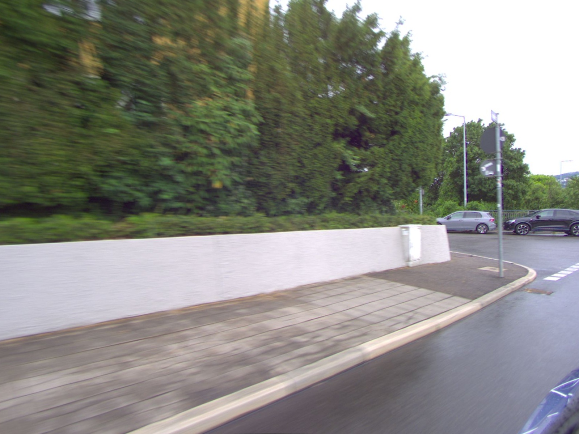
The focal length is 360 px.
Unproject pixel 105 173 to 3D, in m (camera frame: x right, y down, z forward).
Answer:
(-2.58, -0.58, 4.93)

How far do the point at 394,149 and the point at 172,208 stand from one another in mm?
5676

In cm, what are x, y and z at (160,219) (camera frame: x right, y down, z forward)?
(-191, 4, 524)

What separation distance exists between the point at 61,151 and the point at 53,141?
15 centimetres

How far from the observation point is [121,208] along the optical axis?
220 inches

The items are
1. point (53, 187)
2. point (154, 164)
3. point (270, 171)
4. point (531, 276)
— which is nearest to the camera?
point (53, 187)

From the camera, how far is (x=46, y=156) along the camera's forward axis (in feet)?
13.9

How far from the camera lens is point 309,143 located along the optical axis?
23.6 ft

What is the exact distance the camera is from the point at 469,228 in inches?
936

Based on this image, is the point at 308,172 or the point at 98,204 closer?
the point at 98,204

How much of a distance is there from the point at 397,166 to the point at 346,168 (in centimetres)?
139

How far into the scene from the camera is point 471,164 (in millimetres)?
28568

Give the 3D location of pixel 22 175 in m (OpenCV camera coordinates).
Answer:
(-3.26, -0.48, 4.25)

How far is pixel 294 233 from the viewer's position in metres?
6.65

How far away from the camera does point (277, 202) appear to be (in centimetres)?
743

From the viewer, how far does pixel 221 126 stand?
5619mm

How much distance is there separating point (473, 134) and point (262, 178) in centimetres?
2690

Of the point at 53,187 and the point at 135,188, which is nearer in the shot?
the point at 53,187

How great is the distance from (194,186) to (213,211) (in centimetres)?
53

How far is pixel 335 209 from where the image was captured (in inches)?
357

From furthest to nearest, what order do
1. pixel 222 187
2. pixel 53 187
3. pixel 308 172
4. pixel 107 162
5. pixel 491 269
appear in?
pixel 491 269, pixel 308 172, pixel 222 187, pixel 107 162, pixel 53 187

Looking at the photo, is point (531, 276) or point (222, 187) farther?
point (531, 276)

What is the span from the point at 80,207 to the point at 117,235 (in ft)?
2.58
